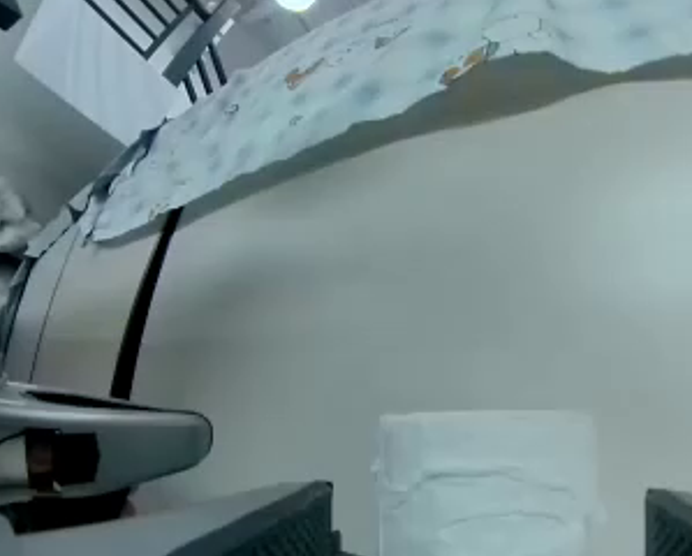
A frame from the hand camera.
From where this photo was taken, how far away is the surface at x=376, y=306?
28.3 cm or so.

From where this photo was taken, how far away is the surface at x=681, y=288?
13.9 cm or so.

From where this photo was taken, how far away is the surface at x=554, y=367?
17.5 cm or so.

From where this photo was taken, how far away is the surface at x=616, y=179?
19.1 cm or so.

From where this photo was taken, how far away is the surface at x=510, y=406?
18.5 cm or so.

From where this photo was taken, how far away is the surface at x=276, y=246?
40.8 cm or so.

